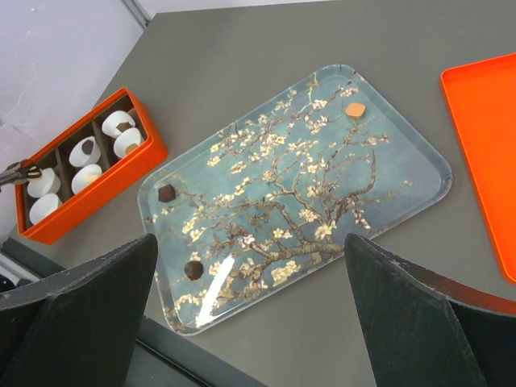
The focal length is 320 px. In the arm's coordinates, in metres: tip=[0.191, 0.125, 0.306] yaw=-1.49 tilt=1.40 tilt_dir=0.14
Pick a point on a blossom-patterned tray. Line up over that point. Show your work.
Blossom-patterned tray: at (272, 191)
Going straight down, the gripper lands at: (334, 322)
Gap right in the image ≈ -0.072 m
Gap up in the image ≈ 0.196 m
Image right, in the arm's axes = (cos(yaw), sin(yaw)) = (cos(-1.49), sin(-1.49)) = (0.081, -0.997)
Image up, in the arm's axes = (-sin(yaw), cos(yaw)) = (0.997, 0.081)
Move = gap right · image right + gap up · image up = -0.072 · (0.081, -0.997) + 0.196 · (0.997, 0.081) = (0.190, 0.088) m
Goal = tip + move = (0.191, 0.125) + (0.190, 0.088) = (0.381, 0.213) m
Length of the move = √(0.190² + 0.088²) = 0.209 m
Lined up before moving (within 0.02 m)? 0.209 ≥ 0.02, so no
